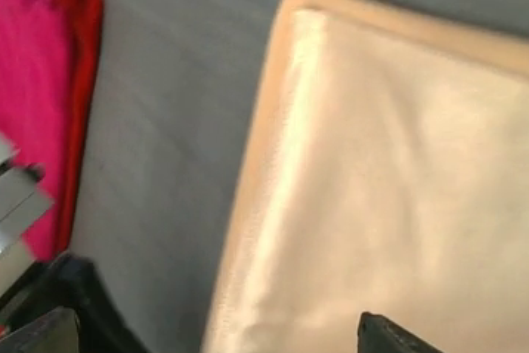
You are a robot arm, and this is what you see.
Should you shift left or right to be lined up with the cloth seen at (21, 50)?
1: left
2: right
1
How much does the wrist need to advance for the fingertips to be even with the cloth seen at (21, 50)?
1: 17.6 cm
2: 32.3 cm
3: 59.4 cm
2
